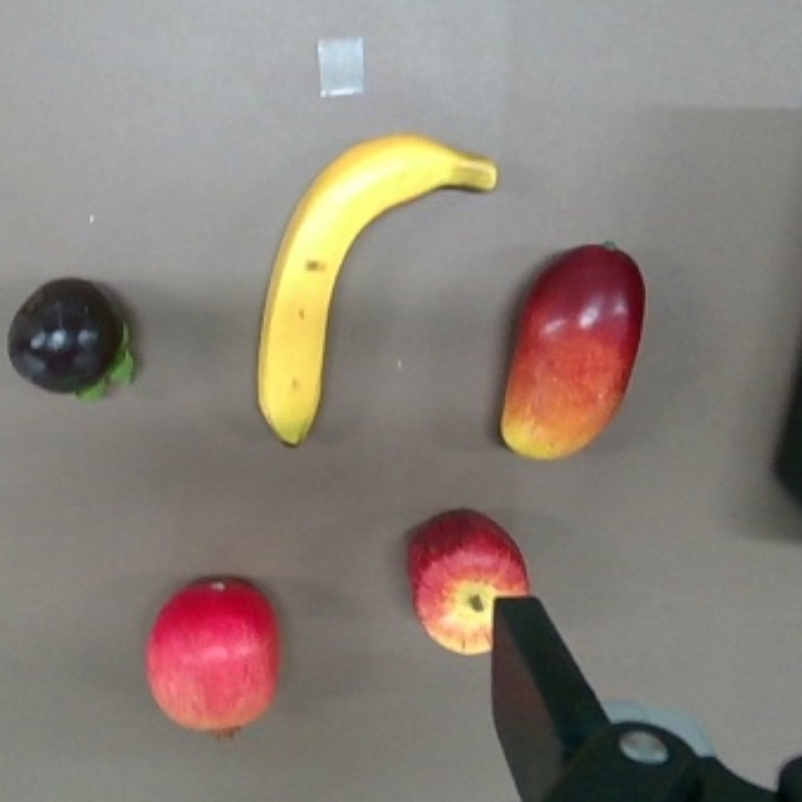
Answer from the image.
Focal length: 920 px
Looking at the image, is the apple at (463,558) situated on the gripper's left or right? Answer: right
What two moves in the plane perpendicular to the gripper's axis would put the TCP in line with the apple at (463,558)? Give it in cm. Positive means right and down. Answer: (10.3, 11.3)
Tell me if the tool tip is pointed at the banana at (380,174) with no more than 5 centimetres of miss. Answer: No.
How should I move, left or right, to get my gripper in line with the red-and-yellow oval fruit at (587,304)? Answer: right
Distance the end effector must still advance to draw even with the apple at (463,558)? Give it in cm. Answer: 30.4
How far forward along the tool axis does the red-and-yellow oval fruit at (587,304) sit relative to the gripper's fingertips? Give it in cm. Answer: 30.3
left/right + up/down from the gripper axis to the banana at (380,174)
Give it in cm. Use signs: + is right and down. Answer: (5.9, -8.6)
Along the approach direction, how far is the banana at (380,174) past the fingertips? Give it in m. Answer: 0.322
